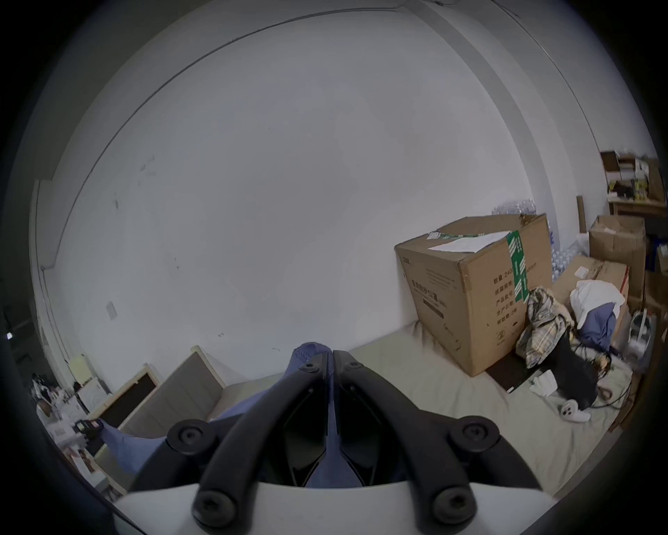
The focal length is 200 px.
<question>How far does the point at (240,109) lie from the point of view of this shot in centimeters?</question>
<answer>91.8</answer>
<question>If I'm looking through this camera, how far away is the point at (405,292) in centimeters?</question>
<answer>114.7</answer>
<question>I need the actual distance from the point at (221,258) to the point at (240,109), not the on-screen one. (in centimeters)</question>
<answer>98.2</answer>
<question>depth from camera for the point at (365,237)
(in centimeters)</question>
<answer>108.5</answer>
<question>Work out how far the point at (277,106) is from the point at (405,292). (in centimeters)</question>
<answer>141.1</answer>
